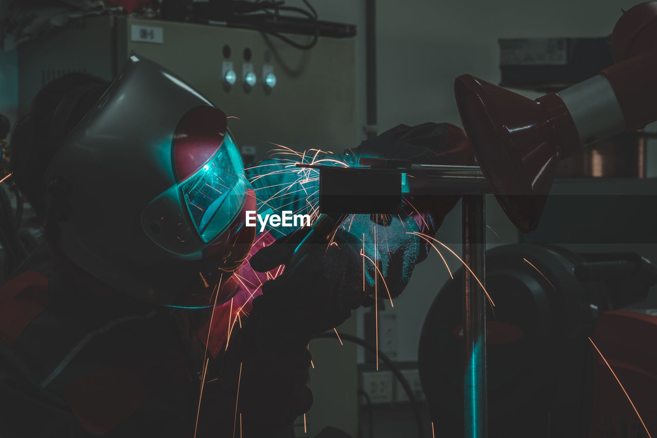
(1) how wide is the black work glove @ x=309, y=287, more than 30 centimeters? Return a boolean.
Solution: False
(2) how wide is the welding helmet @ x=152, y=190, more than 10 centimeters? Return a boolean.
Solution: True
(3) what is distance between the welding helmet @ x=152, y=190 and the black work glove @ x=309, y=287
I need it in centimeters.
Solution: 23.4
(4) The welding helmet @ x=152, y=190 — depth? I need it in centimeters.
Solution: 92.6
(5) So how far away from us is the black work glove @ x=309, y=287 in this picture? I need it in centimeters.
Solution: 85.1
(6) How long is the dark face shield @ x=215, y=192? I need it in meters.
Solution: 0.137
